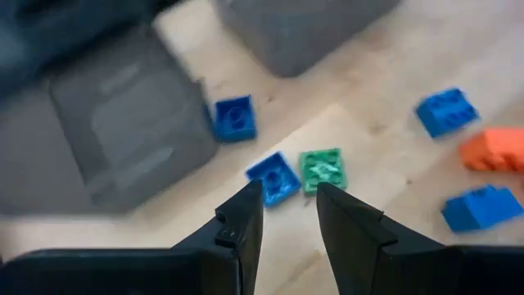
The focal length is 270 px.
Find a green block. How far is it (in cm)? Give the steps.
Position in the image: (321, 162)
Edge pixels: (302, 174), (343, 167)
Size in pixels = √((343 − 302)² + (174 − 167)²) = 42 px
Physical size ≈ 3.3 cm
Distance = focal length × physical size / size in pixels = 270 × 3.3 / 42 = 21.2 cm
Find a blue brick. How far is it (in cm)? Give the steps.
Position in the image: (272, 170)
Edge pixels: (263, 161), (286, 198)
Size in pixels = √((286 − 263)² + (198 − 161)²) = 44 px
Physical size ≈ 3.4 cm
Distance = focal length × physical size / size in pixels = 270 × 3.4 / 44 = 20.9 cm
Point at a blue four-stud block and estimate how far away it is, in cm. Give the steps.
Position in the image: (486, 206)
Edge pixels: (474, 190), (489, 226)
Size in pixels = √((489 − 474)² + (226 − 190)²) = 39 px
Physical size ≈ 2.5 cm
Distance = focal length × physical size / size in pixels = 270 × 2.5 / 39 = 17.3 cm
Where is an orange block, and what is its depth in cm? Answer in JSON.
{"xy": [492, 152], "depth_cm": 19.1}
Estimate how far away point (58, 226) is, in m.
0.225
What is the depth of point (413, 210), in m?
0.209
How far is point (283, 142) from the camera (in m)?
0.236
